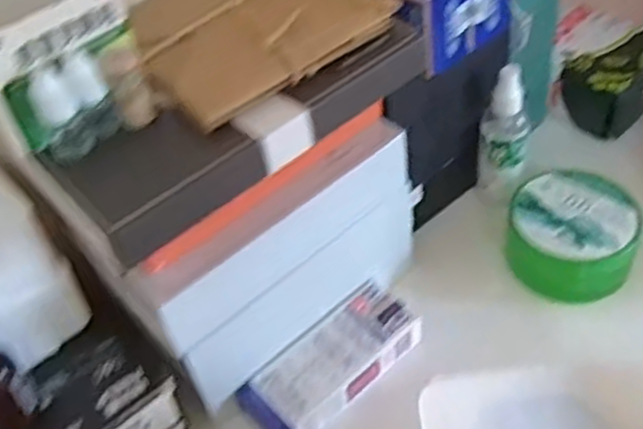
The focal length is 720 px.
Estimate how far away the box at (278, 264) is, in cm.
49.1
